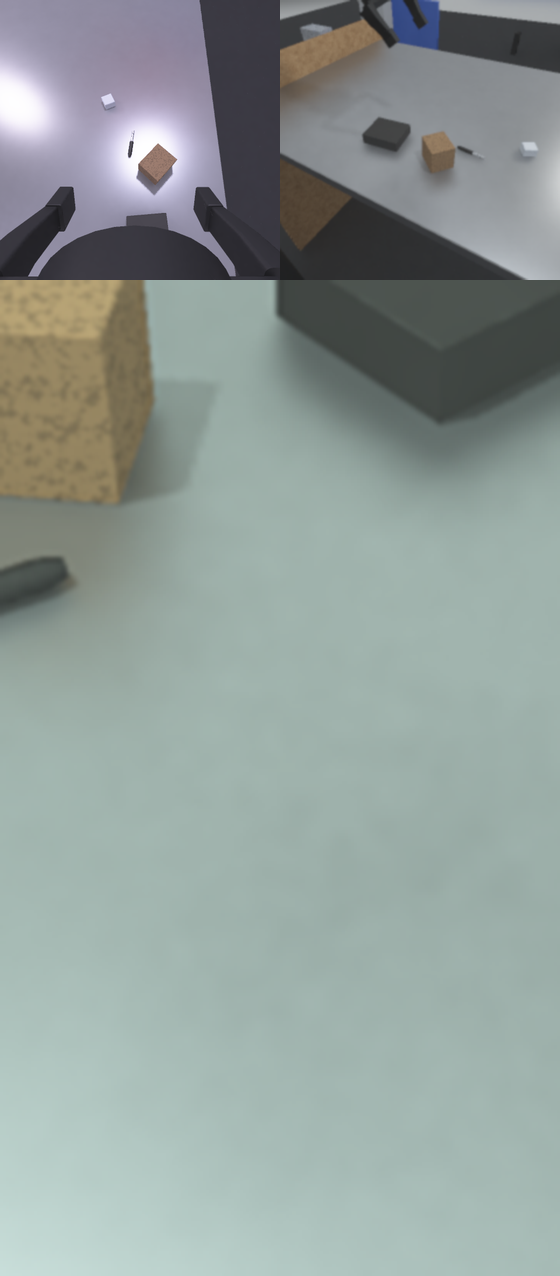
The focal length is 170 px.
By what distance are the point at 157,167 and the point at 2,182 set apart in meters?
0.355

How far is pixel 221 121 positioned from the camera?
1.317 metres

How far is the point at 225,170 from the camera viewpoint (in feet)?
3.871

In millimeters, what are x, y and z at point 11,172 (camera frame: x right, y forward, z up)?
(-300, 399, -76)

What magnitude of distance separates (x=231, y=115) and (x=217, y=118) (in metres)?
0.112

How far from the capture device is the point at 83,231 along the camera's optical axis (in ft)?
1.169

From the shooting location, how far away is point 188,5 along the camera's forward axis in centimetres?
62.6

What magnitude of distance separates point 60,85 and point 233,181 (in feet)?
3.785

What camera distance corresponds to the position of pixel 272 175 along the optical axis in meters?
1.170

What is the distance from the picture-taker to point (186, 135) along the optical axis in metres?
0.438

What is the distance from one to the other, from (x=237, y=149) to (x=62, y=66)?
1203 millimetres

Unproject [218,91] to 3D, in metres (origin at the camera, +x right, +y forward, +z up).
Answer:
(0.637, 1.420, 0.396)

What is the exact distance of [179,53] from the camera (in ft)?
1.774

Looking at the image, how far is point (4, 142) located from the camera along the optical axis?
426mm

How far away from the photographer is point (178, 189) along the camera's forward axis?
390 millimetres

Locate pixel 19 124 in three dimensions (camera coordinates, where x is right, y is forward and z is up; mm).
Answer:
(-314, 446, 42)
